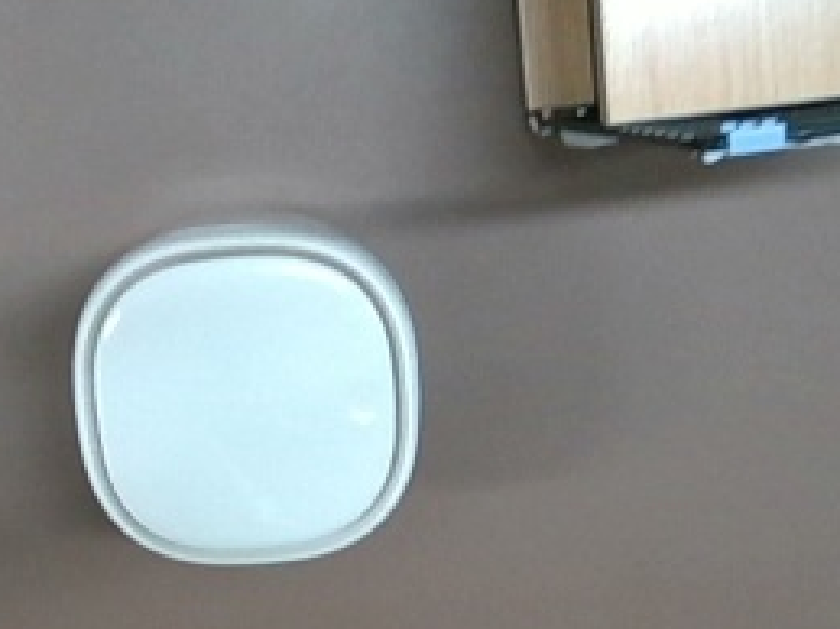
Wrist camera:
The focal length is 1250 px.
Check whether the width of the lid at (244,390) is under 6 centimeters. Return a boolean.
false
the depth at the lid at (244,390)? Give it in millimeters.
479
